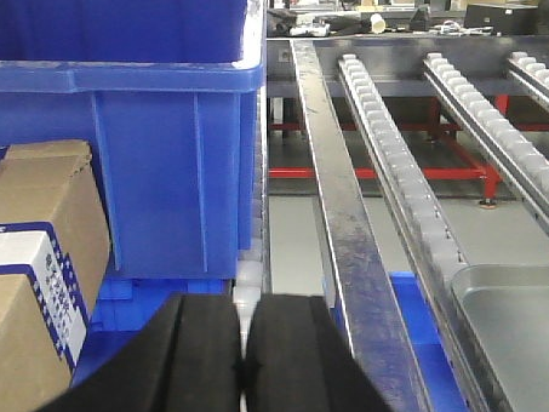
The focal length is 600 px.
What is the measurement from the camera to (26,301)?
0.981 feet

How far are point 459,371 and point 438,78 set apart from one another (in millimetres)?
673

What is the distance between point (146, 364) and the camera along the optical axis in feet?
0.29

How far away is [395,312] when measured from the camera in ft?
1.32

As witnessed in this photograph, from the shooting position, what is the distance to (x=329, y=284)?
0.47 m

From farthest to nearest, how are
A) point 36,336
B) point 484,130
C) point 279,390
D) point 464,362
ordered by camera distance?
1. point 484,130
2. point 464,362
3. point 36,336
4. point 279,390

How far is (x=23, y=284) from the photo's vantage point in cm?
29.8

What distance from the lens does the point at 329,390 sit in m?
0.09

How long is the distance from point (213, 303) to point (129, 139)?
1.023 ft

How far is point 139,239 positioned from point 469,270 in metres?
0.24

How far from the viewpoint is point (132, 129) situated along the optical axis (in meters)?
0.40

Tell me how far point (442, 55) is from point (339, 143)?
50.3cm

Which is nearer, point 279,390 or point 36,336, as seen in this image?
point 279,390

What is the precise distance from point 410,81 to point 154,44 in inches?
20.08

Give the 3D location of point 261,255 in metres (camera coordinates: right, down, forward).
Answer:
(-0.011, 0.040, 0.496)

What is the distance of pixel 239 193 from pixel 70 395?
1.198ft

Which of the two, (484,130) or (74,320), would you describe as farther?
(484,130)

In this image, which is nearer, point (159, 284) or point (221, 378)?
point (221, 378)

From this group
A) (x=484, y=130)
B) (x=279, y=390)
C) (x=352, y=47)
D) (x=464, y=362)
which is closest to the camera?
(x=279, y=390)

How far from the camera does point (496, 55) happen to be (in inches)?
43.58

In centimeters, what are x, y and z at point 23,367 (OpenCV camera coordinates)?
(-12.3, 7.9, 29.0)

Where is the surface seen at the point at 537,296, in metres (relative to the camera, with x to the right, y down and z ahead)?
(0.188, 0.065, 0.452)

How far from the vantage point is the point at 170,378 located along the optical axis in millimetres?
89
